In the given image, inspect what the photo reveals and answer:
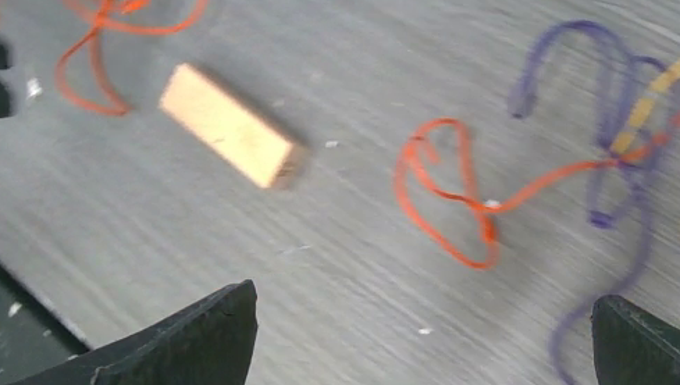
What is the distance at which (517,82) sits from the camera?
9.52 inches

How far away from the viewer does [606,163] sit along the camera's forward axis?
22.4cm

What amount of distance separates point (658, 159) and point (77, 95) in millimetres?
304

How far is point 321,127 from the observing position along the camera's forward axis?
28.5 cm

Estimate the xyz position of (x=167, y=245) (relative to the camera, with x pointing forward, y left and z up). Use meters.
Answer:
(0.328, 0.088, -0.028)

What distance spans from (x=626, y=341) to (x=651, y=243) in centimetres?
11.8

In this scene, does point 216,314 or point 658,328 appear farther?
point 216,314

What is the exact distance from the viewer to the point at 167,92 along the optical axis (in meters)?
0.310

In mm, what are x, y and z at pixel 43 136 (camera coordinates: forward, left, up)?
(373, 166, 31)

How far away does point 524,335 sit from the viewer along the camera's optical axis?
237 millimetres

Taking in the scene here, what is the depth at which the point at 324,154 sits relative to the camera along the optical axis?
11.19 inches

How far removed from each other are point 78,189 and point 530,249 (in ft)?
0.831

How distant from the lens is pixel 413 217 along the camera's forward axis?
262mm

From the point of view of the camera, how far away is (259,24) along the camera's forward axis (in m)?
0.303

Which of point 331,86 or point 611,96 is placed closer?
point 611,96

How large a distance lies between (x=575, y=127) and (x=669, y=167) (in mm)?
39

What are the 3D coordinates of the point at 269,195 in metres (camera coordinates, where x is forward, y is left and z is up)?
(0.298, 0.033, -0.002)

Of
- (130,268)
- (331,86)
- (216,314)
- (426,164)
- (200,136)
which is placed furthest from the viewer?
(130,268)

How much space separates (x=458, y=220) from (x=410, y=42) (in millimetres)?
80

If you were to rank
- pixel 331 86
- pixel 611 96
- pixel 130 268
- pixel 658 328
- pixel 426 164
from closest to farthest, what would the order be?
pixel 658 328 → pixel 611 96 → pixel 426 164 → pixel 331 86 → pixel 130 268

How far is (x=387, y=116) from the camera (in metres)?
0.270

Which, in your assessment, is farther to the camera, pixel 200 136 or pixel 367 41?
pixel 200 136

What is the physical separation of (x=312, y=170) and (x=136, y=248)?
0.114m
